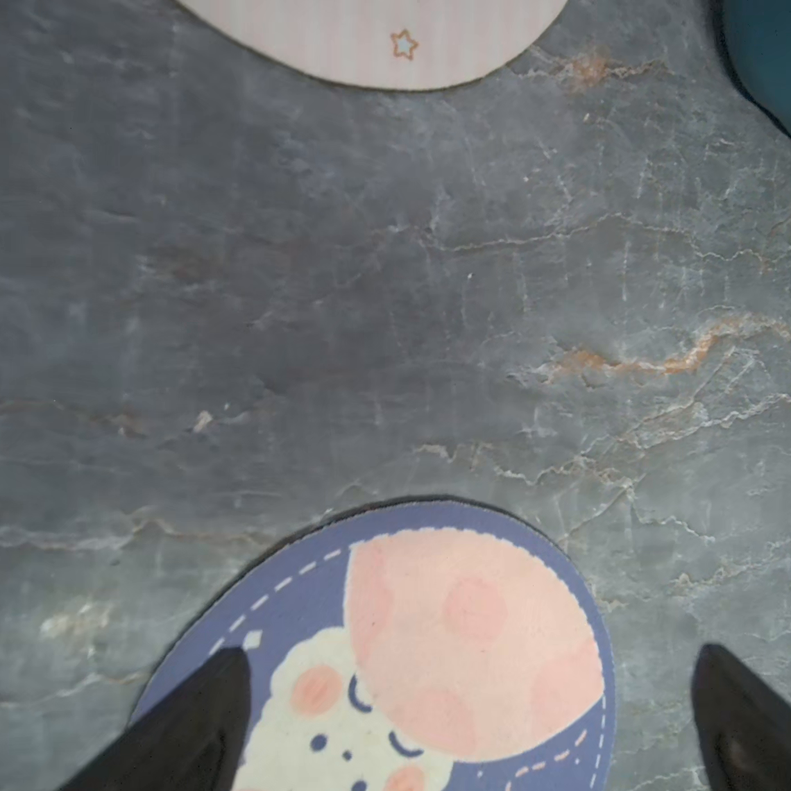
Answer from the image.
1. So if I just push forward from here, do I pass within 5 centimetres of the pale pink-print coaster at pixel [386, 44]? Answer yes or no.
no
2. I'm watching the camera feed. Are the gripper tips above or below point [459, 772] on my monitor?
above
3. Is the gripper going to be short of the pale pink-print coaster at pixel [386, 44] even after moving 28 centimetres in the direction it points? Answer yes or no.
no
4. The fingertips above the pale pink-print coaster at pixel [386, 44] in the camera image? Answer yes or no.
no
